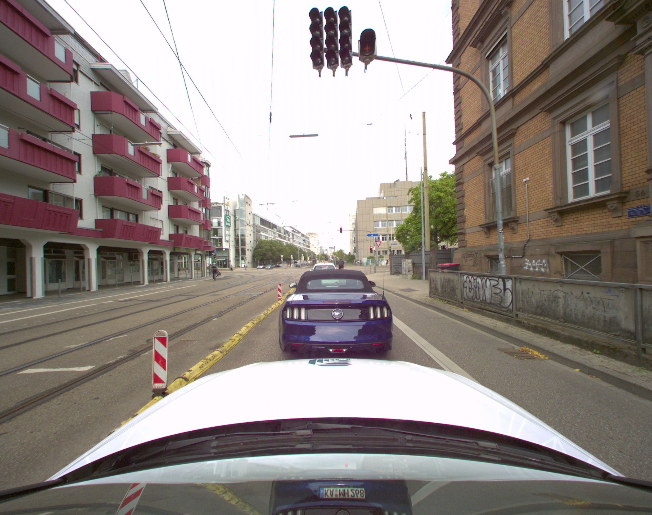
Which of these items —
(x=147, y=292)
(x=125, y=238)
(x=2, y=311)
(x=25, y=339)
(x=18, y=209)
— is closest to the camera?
(x=25, y=339)

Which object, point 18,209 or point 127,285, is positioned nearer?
point 18,209

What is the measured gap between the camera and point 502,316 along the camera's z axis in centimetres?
575

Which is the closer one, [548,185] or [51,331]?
[51,331]

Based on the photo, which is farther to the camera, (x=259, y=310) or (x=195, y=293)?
(x=195, y=293)

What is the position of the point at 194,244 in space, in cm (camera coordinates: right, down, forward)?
(-1418, -136, 2776)

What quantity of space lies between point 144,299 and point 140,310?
360cm

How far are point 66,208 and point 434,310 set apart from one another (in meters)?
18.3

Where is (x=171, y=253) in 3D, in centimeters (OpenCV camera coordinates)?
(-1651, -42, 2747)

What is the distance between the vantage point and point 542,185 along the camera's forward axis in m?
7.85

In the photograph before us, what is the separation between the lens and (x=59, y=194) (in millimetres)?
14577

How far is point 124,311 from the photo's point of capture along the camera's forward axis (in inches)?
349

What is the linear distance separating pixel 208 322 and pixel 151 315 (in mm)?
2680

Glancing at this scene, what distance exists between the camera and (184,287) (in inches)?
724

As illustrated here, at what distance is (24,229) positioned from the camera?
491 inches

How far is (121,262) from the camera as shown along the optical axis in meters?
24.2

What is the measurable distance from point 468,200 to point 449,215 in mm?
13475

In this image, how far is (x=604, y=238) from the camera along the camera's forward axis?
19.8 feet

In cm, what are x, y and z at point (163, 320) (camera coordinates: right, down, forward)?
(-453, 175, 712)

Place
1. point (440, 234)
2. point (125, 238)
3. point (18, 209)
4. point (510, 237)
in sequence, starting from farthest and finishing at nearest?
point (440, 234), point (125, 238), point (18, 209), point (510, 237)

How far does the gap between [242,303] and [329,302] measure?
23.4 feet

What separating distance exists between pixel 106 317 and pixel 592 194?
14.3 m

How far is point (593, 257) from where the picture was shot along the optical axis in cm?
633
